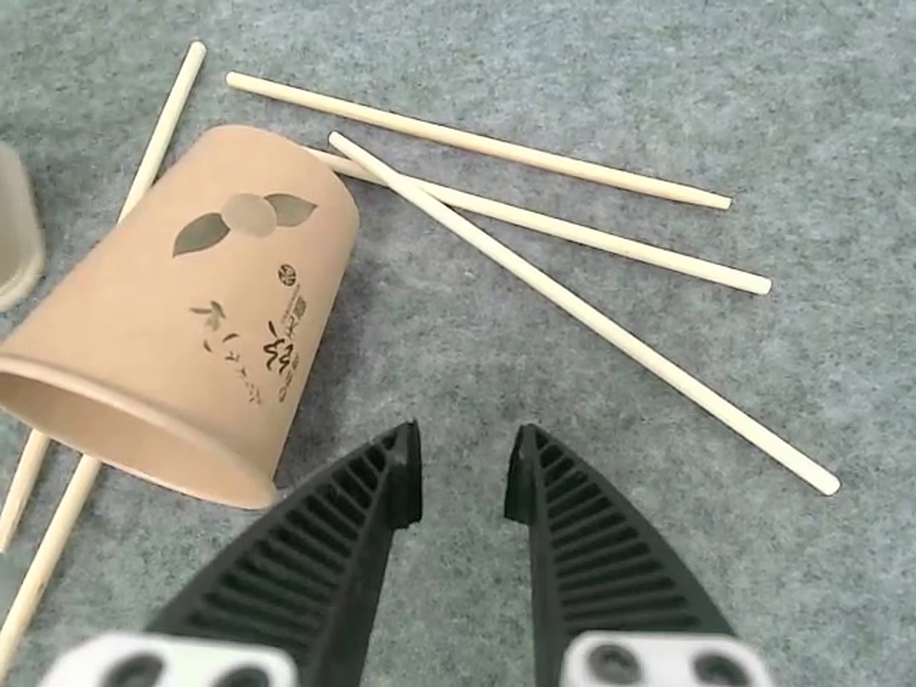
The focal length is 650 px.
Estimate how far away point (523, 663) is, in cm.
16.7
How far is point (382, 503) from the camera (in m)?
0.110
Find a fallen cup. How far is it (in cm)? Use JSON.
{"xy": [201, 345], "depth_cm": 14.3}
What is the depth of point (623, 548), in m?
0.095
